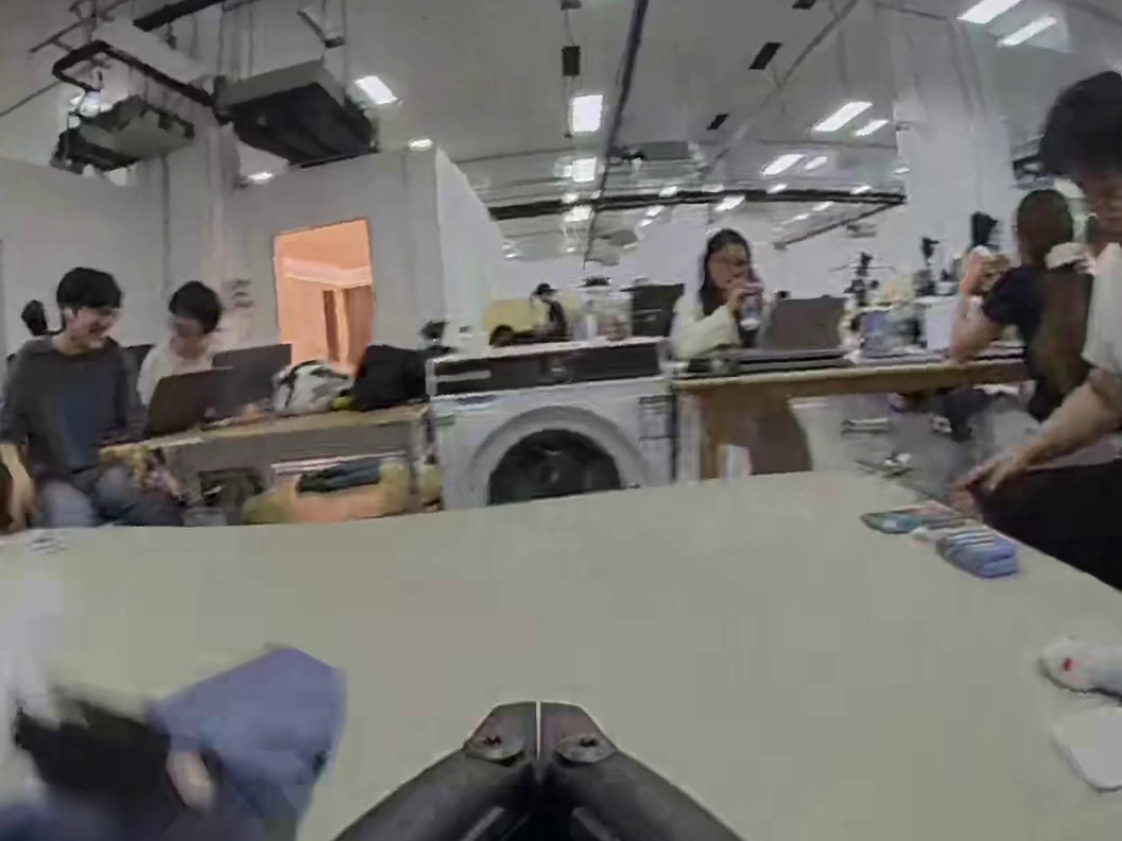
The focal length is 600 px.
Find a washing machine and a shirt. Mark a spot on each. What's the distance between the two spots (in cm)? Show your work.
Washing machine: at (538, 419), depth ≈ 149.7 cm
Shirt: at (64, 408), depth ≈ 160.2 cm
Gap in the image plane ≈ 156.5 cm
Depth gap = 160.2 - 149.7 = 10.5 cm
Distance = √(gap in the image plane² + depth gap²) = √(156.5² + 10.5²) = 156.9 cm
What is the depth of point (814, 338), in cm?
178.6
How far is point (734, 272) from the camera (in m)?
2.06
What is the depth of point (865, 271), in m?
5.68
